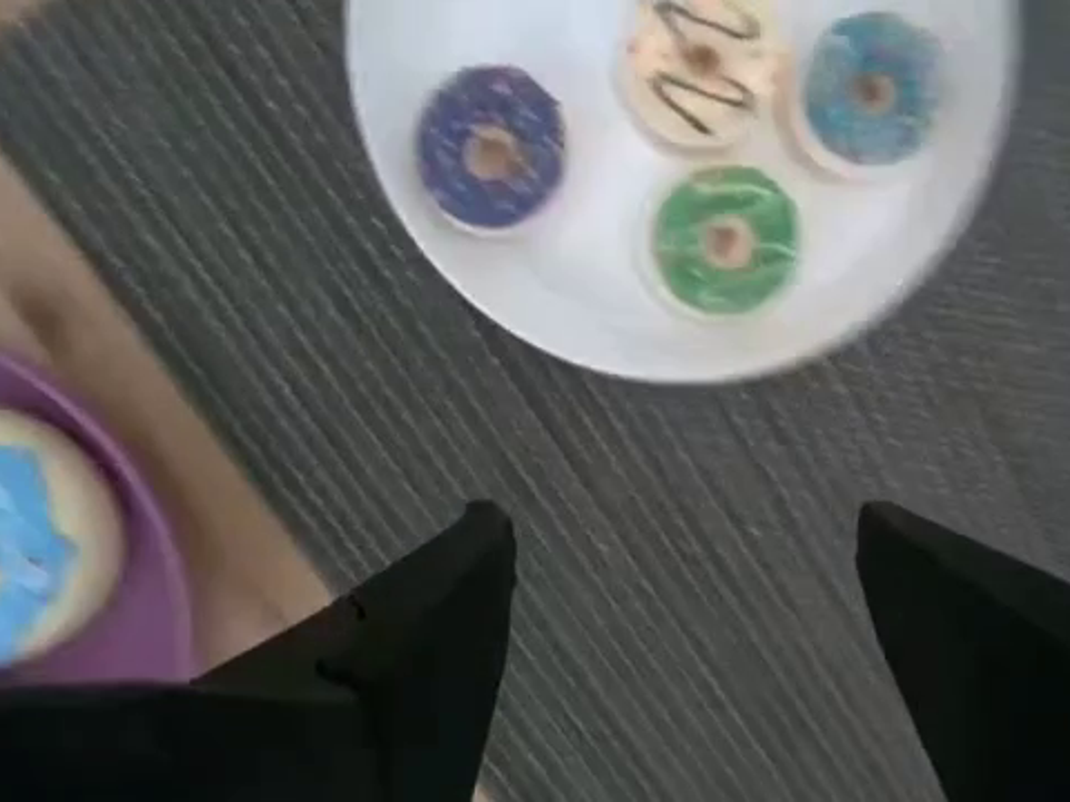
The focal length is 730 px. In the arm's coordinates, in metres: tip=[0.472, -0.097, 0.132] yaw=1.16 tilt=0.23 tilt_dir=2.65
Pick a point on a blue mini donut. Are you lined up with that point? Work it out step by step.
Blue mini donut: at (491, 121)
Where the gripper would land: (648, 408)
Offset right in the picture ~ -0.047 m
Offset up in the picture ~ 0.088 m
Picture right, in the arm's axes = (cos(yaw), sin(yaw)) = (cos(1.16), sin(1.16)) = (0.399, 0.917)
Picture up, in the arm's axes = (-sin(yaw), cos(yaw)) = (-0.917, 0.399)
Move = offset right * picture right + offset up * picture up = -0.047 * (0.399, 0.917) + 0.088 * (-0.917, 0.399) = (-0.099, -0.008) m
Goal = tip + move = (0.472, -0.097) + (-0.099, -0.008) = (0.373, -0.105) m
Distance to move = sqrt((-0.099)**2 + (-0.008)**2) = 0.099 m
Lined up (within 0.02 m)? 0.099 >= 0.02, so no
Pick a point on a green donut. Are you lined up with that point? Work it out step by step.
Green donut: at (723, 226)
Where the gripper would land: (648, 408)
Offset right in the picture ~ 0.021 m
Offset up in the picture ~ 0.058 m
Picture right, in the arm's axes = (cos(yaw), sin(yaw)) = (cos(1.16), sin(1.16)) = (0.399, 0.917)
Picture up, in the arm's axes = (-sin(yaw), cos(yaw)) = (-0.917, 0.399)
Move = offset right * picture right + offset up * picture up = 0.021 * (0.399, 0.917) + 0.058 * (-0.917, 0.399) = (-0.045, 0.042) m
Goal = tip + move = (0.472, -0.097) + (-0.045, 0.042) = (0.427, -0.055) m
Distance to move = sqrt((-0.045)**2 + 0.042**2) = 0.062 m
Lined up (within 0.02 m)? 0.062 >= 0.02, so no
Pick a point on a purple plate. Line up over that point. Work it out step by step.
Purple plate: at (134, 642)
Where the gripper would land: (648, 408)
Offset right in the picture ~ -0.166 m
Offset up in the picture ~ -0.072 m
Picture right, in the arm's axes = (cos(yaw), sin(yaw)) = (cos(1.16), sin(1.16)) = (0.399, 0.917)
Picture up, in the arm's axes = (-sin(yaw), cos(yaw)) = (-0.917, 0.399)
Move = offset right * picture right + offset up * picture up = -0.166 * (0.399, 0.917) + (-0.072) * (-0.917, 0.399) = (0.000, -0.181) m
Goal = tip + move = (0.472, -0.097) + (0.000, -0.181) = (0.472, -0.278) m
Distance to move = sqrt(0.000**2 + (-0.181)**2) = 0.181 m
Lined up before the move (within 0.02 m)? 0.181 >= 0.02, so no
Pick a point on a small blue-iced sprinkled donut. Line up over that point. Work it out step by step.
Small blue-iced sprinkled donut: at (10, 509)
Where the gripper would land: (648, 408)
Offset right in the picture ~ -0.187 m
Offset up in the picture ~ -0.024 m
Picture right, in the arm's axes = (cos(yaw), sin(yaw)) = (cos(1.16), sin(1.16)) = (0.399, 0.917)
Picture up, in the arm's axes = (-sin(yaw), cos(yaw)) = (-0.917, 0.399)
Move = offset right * picture right + offset up * picture up = -0.187 * (0.399, 0.917) + (-0.024) * (-0.917, 0.399) = (-0.053, -0.181) m
Goal = tip + move = (0.472, -0.097) + (-0.053, -0.181) = (0.419, -0.278) m
Distance to move = sqrt((-0.053)**2 + (-0.181)**2) = 0.189 m
Lined up before the move (within 0.02 m)? 0.189 >= 0.02, so no
